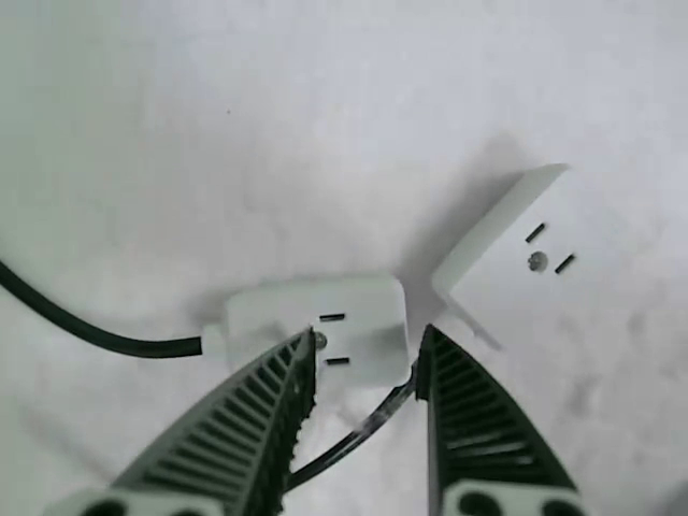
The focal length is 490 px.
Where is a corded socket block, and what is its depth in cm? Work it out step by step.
Pixel: (355, 312)
Opposite edges: (203, 331), (406, 331)
Size in the image = 406 - 203 = 203 px
Physical size: about 5.5 cm
Depth = focal length * physical size / size in the image = 490 * 5.5 / 203 = 13.3 cm
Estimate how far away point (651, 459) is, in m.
0.157
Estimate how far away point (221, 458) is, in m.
0.086
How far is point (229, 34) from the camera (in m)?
0.131
